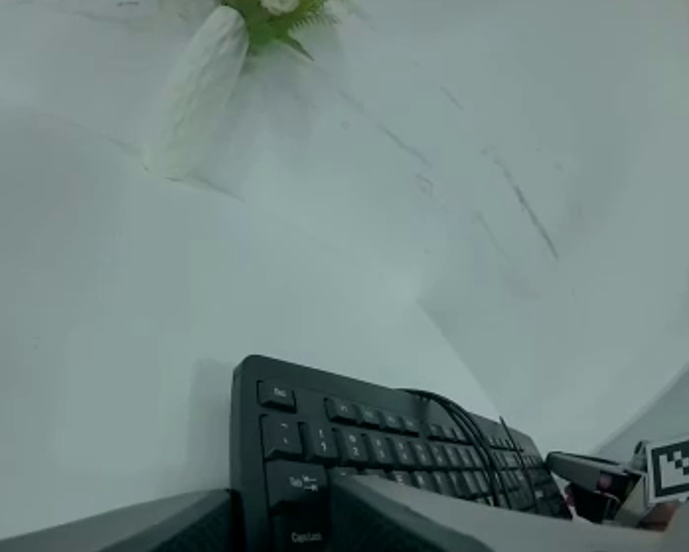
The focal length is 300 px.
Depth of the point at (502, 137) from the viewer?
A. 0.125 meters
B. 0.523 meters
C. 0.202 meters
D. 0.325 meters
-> B. 0.523 meters
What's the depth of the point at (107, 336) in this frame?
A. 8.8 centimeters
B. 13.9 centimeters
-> B. 13.9 centimeters
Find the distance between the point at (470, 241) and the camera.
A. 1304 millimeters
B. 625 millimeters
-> B. 625 millimeters
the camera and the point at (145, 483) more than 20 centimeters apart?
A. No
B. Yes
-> A. No
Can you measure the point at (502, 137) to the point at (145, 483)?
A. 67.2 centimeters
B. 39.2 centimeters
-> A. 67.2 centimeters
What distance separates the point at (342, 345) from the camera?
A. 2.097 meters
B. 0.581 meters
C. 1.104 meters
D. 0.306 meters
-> D. 0.306 meters
